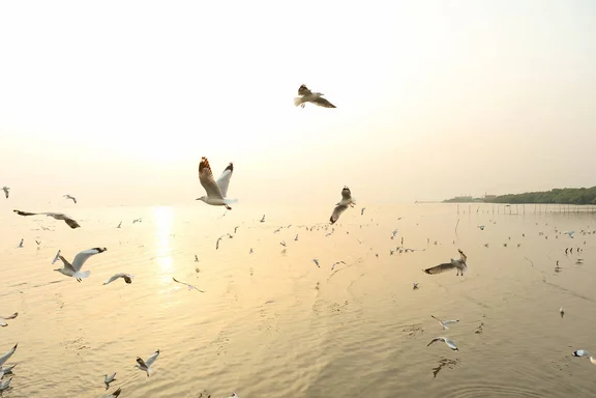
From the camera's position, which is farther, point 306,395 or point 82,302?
point 82,302

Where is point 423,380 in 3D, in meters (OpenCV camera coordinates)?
(4.54, 6.56, 12.40)

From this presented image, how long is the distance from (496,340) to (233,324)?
12.7 meters

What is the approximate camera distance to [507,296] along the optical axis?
22.4m

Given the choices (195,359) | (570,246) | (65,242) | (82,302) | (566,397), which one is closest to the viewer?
(566,397)

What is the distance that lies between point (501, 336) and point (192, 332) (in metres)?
14.8

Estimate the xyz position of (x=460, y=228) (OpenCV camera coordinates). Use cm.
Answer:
(3410, 624, 7189)

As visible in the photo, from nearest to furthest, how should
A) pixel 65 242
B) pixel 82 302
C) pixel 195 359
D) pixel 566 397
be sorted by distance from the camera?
pixel 566 397 → pixel 195 359 → pixel 82 302 → pixel 65 242

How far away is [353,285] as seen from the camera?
25.5 m

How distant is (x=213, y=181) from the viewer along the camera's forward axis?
862 cm

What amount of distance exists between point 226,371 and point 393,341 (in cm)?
747

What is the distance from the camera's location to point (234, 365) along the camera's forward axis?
13686 mm

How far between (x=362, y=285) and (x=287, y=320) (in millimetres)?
8869

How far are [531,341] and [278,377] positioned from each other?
38.0 ft

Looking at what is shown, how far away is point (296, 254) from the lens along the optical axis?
40.4 m

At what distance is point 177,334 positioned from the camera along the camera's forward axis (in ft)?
55.4

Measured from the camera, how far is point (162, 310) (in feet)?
67.5

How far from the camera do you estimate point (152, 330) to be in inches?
687

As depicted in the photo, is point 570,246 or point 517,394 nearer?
point 517,394

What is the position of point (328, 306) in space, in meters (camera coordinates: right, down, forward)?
(1.85, 6.51, 20.83)

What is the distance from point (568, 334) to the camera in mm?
16216

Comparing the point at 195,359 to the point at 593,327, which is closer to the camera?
the point at 195,359

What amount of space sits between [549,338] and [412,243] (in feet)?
111
